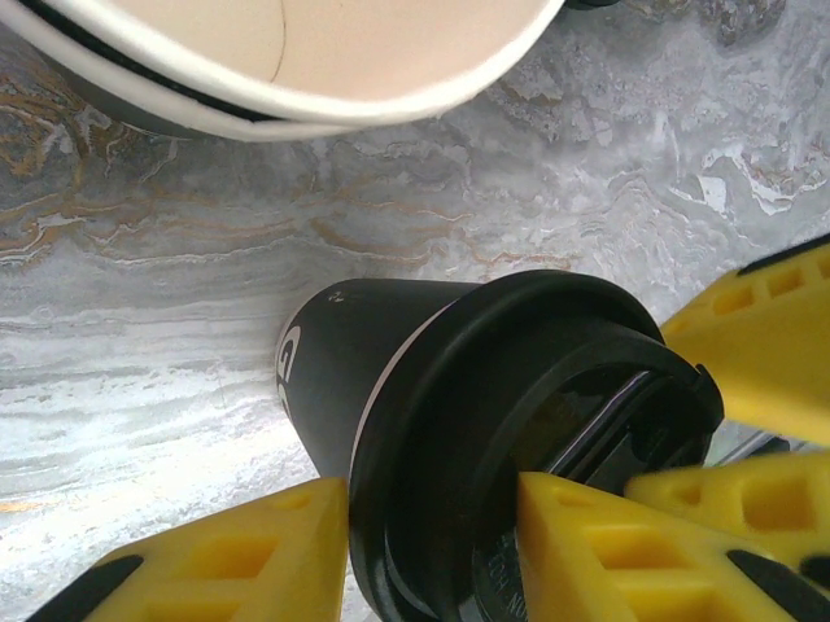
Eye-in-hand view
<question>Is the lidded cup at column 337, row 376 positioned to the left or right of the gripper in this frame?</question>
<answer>left</answer>
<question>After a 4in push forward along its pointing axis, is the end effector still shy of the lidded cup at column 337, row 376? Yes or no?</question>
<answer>no</answer>
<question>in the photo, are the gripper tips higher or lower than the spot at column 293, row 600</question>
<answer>higher</answer>
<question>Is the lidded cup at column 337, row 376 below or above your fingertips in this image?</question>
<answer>above</answer>
